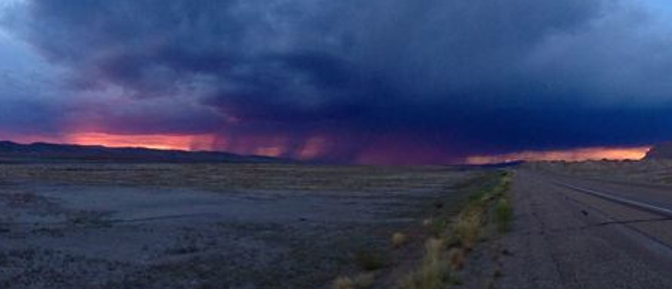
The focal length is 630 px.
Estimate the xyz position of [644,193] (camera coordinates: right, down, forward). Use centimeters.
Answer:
(1845, 297, 3773)

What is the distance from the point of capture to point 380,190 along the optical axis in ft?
189

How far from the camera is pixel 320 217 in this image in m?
31.2

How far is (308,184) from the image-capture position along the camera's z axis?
65.2 m

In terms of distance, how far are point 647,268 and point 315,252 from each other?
10.9 m

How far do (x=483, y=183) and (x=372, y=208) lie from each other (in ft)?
126

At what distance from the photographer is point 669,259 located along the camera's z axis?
12461 mm

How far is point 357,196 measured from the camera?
157ft

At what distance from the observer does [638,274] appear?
11.2 metres

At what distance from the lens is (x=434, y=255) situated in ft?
46.5

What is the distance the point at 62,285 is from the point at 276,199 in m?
27.8

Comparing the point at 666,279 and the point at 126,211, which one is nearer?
the point at 666,279

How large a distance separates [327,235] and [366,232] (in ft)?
6.21

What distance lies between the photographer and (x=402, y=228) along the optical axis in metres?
27.3

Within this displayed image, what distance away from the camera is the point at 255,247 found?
2103 centimetres

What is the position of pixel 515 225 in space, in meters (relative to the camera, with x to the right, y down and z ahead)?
(6.23, 2.82, 21.97)

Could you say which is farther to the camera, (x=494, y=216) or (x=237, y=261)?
(x=494, y=216)

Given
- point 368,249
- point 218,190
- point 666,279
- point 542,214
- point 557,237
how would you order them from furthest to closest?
point 218,190 → point 542,214 → point 368,249 → point 557,237 → point 666,279

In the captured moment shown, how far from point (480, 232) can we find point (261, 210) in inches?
665

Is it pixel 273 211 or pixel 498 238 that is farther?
pixel 273 211

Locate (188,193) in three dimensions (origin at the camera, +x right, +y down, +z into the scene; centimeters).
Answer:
(-1055, 354, 4545)

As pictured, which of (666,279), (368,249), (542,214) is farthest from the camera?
(542,214)

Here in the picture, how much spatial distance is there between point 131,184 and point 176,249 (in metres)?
37.6
